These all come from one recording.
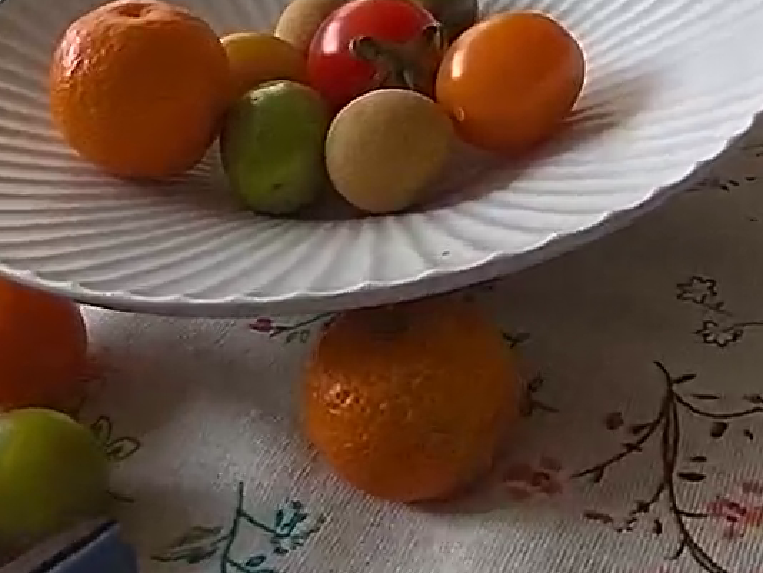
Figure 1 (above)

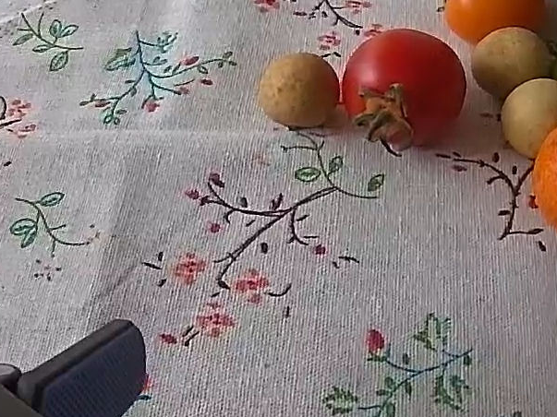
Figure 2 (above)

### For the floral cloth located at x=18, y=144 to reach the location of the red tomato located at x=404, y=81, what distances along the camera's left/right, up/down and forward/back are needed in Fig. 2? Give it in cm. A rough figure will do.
right by 13, then up by 2, then back by 2

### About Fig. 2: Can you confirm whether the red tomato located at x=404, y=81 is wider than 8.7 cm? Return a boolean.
false

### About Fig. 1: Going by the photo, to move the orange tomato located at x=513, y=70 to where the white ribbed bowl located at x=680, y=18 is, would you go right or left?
right

